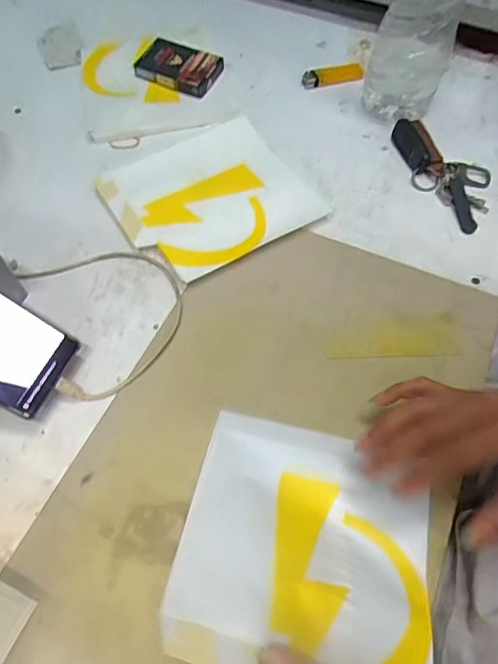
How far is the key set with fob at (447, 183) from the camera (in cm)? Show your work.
Endpoints: (394, 125), (487, 212)
True size ≈ 14.3 cm
Size in the image = √((487 − 394)² + (212 − 125)²) = 127 px
Focal length ≈ 470 px
Distance from the camera = focal length × true size / size in the image = 470 × 14.3 / 127 = 52.9 cm
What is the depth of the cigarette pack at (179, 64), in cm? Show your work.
Endpoints: (139, 56), (217, 80)
True size ≈ 10.2 cm
Size in the image = √((217 − 139)² + (80 − 56)²) = 82 px
Distance from the camera = focal length × true size / size in the image = 470 × 10.2 / 82 = 58.5 cm
